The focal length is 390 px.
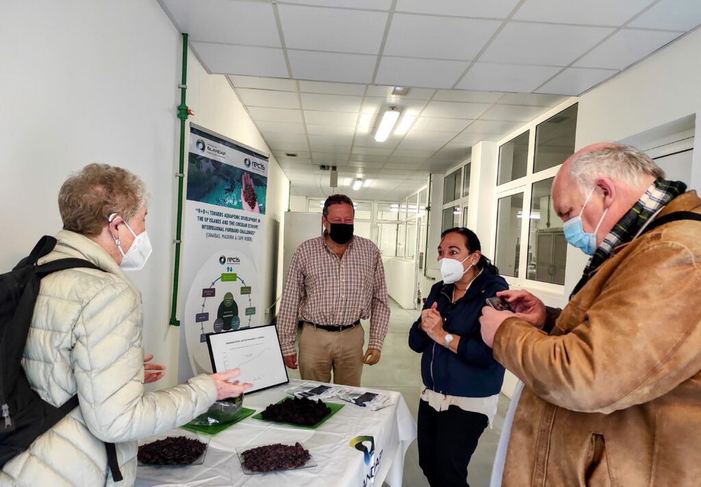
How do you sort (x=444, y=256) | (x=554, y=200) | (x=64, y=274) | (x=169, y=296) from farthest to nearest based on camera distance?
(x=169, y=296)
(x=444, y=256)
(x=554, y=200)
(x=64, y=274)

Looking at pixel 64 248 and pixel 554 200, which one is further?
pixel 554 200

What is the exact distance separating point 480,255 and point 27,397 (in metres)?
1.80

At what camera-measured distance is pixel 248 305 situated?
2.72m

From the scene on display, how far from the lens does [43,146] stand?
129 centimetres

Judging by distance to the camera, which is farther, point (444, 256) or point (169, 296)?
point (169, 296)

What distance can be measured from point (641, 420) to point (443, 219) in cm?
692

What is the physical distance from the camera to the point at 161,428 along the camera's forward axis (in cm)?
91

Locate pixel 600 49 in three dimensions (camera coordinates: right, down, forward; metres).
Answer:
(1.64, -1.27, 2.58)

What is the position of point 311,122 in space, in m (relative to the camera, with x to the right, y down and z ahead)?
(-0.47, -1.45, 4.68)

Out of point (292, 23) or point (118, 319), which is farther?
point (292, 23)

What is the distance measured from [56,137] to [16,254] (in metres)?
0.43

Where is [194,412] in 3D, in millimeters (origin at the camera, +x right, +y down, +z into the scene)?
(-392, 427, 991)

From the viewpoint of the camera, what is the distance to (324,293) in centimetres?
234

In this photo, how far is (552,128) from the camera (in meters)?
4.14

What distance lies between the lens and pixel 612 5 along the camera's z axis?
2.07m

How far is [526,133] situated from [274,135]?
3.19 m

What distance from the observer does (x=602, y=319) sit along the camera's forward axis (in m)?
0.81

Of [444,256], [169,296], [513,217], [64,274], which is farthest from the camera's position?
[513,217]

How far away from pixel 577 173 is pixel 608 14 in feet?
5.98

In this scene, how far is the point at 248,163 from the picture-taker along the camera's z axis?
2770 mm

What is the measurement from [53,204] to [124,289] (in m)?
0.75

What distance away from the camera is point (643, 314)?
760 mm
